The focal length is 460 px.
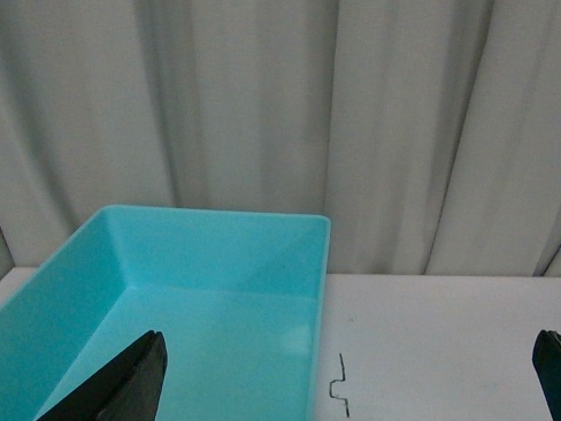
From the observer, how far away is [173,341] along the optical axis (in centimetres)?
44.9

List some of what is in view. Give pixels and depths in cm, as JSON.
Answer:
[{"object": "turquoise bin", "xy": [74, 336], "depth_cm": 43.0}]

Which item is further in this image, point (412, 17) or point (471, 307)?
point (471, 307)

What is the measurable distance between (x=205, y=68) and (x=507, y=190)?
1.067ft

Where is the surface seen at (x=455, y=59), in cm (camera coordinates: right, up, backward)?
(16.2, 13.9, -42.3)

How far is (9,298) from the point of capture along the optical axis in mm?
358

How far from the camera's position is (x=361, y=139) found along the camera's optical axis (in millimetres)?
456

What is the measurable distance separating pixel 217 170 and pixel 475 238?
0.966ft

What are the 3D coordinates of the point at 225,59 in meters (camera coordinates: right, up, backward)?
(-0.049, 0.136, -0.424)

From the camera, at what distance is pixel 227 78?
434mm

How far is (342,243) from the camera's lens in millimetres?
523

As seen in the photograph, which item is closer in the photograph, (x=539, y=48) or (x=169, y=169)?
(x=539, y=48)

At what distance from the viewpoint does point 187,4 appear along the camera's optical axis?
0.410 metres

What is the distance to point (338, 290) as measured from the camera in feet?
1.697

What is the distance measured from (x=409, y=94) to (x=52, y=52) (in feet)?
1.100

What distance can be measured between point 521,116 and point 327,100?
183 millimetres

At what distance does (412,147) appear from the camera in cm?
46.3

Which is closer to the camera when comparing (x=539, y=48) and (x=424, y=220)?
(x=539, y=48)
